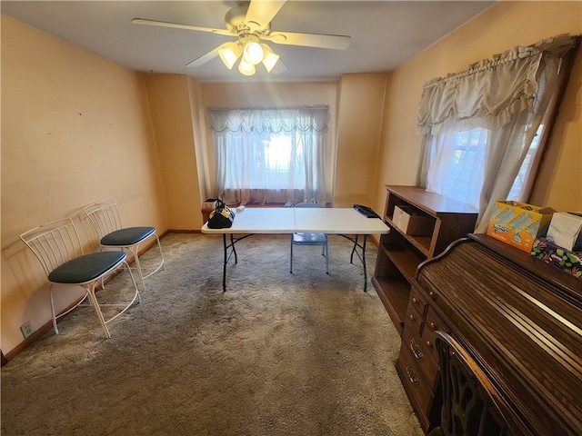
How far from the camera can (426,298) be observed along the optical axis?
1161 millimetres

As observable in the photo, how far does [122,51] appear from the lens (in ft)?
7.29

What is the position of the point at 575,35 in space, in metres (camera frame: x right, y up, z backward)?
(1.30, 0.83, -1.02)

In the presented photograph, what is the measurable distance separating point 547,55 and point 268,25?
1462mm

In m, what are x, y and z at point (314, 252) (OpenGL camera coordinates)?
(0.32, -0.48, -3.09)

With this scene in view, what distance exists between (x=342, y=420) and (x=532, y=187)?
1.64 meters

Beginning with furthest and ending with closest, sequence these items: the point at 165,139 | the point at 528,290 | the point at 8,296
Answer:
the point at 165,139 → the point at 8,296 → the point at 528,290

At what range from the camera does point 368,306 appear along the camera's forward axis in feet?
6.86

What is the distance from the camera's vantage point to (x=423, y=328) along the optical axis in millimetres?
1212

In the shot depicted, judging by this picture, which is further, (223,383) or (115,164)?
(115,164)

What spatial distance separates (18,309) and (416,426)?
271 centimetres

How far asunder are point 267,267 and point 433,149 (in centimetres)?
214

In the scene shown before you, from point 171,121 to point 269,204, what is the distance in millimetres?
1895

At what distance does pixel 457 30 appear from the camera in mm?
1750

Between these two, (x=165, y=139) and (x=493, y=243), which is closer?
(x=493, y=243)

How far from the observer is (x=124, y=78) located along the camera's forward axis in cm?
269

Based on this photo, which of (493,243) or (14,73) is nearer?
(493,243)

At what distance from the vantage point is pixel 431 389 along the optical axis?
1105 millimetres

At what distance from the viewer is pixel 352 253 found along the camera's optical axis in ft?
9.17

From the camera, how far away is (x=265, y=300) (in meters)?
2.18

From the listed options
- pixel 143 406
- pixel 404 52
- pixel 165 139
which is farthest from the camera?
pixel 165 139

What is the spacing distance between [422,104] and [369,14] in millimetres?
921

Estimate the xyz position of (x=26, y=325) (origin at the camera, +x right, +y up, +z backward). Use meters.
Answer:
(-1.96, -0.80, -1.66)
